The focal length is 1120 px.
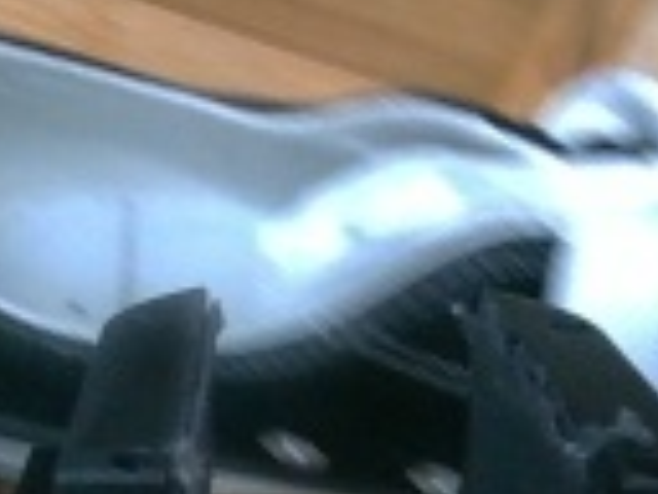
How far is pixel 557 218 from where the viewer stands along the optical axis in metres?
0.15

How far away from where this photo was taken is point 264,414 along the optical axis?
158mm

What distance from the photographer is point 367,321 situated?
0.474 ft

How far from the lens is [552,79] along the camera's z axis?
25.1cm

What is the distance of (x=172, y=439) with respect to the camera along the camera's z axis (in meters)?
0.08

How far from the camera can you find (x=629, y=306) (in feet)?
0.47
